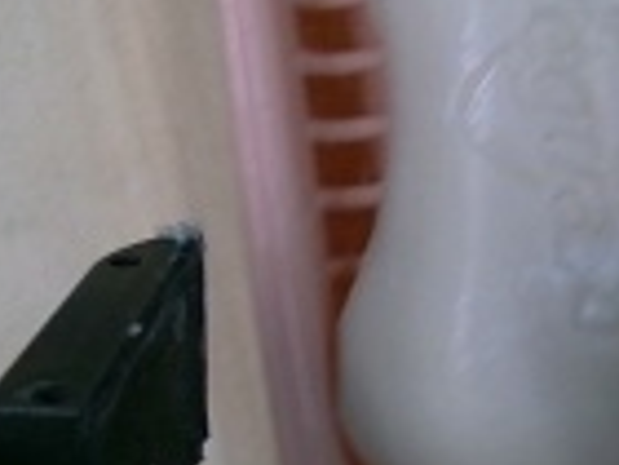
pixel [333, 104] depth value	13 centimeters.
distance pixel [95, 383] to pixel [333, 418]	5 centimeters.
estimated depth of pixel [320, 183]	13 centimeters.
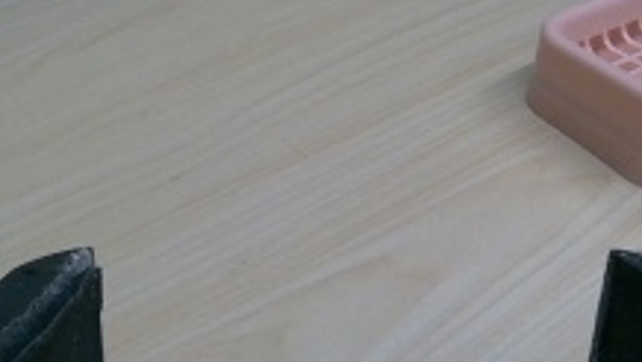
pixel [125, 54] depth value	35 centimeters.
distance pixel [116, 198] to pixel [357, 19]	17 centimeters.
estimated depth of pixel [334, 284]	22 centimeters.
